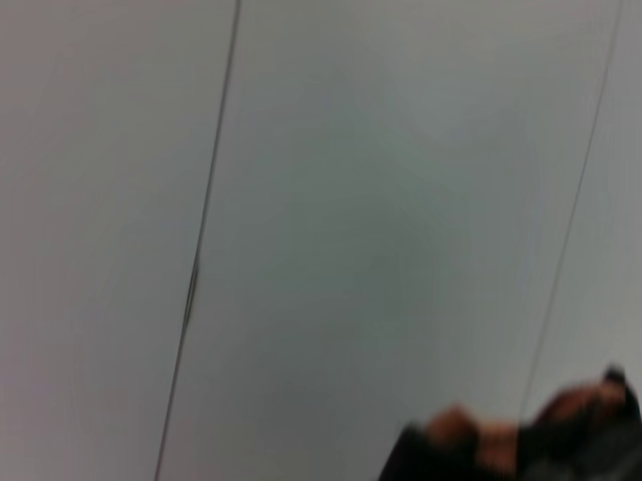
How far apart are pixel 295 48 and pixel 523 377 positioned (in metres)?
0.389

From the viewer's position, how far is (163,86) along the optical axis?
1.134 ft

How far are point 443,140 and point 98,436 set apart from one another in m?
0.315

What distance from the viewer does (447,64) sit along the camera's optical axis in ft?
1.497

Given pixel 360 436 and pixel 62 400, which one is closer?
pixel 62 400

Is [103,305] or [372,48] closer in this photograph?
[103,305]

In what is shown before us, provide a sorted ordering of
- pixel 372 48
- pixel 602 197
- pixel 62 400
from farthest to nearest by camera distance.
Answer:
pixel 602 197 > pixel 372 48 > pixel 62 400

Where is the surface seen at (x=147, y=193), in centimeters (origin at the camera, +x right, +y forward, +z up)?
(-9.5, 35.1, 2.8)

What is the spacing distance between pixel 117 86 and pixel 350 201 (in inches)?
6.82

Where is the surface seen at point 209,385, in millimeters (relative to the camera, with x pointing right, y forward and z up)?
(-68, 395, -92)

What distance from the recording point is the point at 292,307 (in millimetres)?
419

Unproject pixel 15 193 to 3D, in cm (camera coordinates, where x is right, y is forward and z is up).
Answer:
(-15.2, 31.4, 2.5)

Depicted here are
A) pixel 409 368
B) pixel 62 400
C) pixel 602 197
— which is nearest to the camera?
pixel 62 400

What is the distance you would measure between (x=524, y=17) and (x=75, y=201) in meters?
0.371

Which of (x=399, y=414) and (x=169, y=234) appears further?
(x=399, y=414)

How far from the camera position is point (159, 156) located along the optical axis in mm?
351

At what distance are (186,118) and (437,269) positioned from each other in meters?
0.240

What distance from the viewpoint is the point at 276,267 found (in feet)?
1.329

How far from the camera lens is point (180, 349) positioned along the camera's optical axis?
1.242 ft

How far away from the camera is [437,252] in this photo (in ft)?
1.603

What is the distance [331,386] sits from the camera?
454mm

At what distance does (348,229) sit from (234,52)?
0.144m

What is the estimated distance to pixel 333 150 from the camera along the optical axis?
1.359ft
